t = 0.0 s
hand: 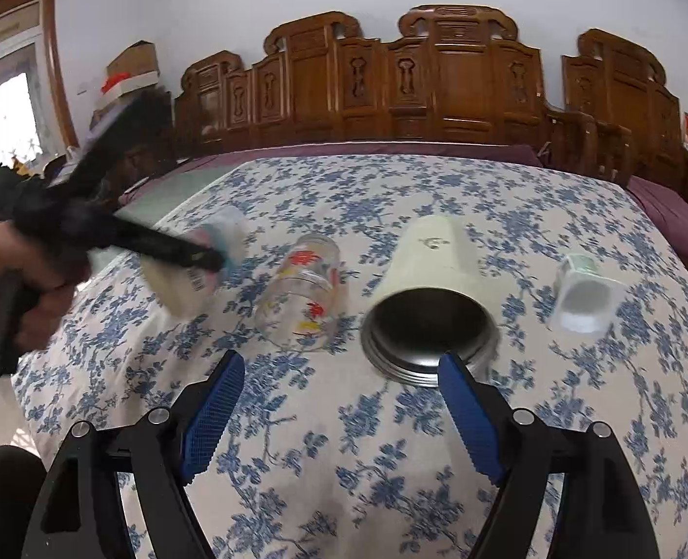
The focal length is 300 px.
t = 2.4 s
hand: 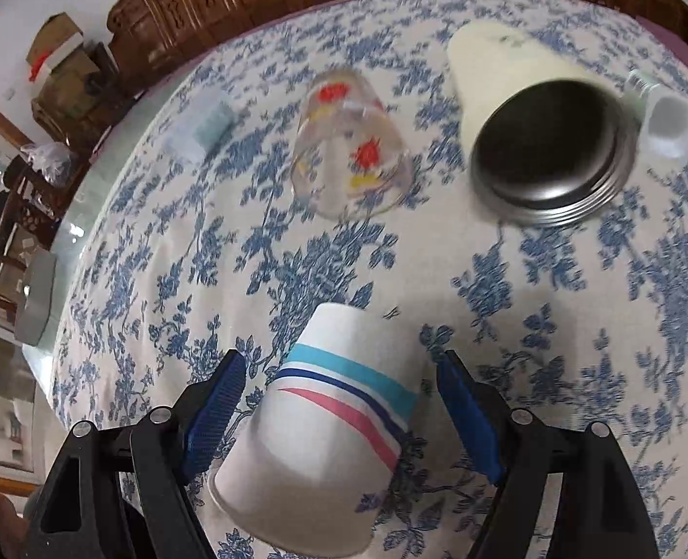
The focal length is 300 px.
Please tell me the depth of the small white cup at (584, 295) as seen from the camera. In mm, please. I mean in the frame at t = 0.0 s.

It's about 195 mm away.

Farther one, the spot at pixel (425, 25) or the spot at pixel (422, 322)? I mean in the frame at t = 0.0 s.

The spot at pixel (425, 25) is further.

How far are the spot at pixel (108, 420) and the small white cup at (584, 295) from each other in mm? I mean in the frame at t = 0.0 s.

My estimate is 449 mm.

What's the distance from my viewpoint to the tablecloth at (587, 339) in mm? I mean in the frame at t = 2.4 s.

It's 111 mm away.

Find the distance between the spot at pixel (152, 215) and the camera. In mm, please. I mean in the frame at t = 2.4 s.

279 mm.

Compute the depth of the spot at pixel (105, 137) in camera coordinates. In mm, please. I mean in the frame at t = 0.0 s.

Estimated at 115 mm.

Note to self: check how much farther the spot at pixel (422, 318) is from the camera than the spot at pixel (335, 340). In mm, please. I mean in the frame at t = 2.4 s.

51 mm, approximately.

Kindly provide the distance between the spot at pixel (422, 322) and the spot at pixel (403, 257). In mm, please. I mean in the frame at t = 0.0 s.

Somewhere around 51 mm.

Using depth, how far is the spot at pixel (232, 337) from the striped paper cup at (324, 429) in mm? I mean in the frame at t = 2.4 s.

The distance is about 120 mm.

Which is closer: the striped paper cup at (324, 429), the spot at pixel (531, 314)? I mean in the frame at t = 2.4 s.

The striped paper cup at (324, 429) is in front.

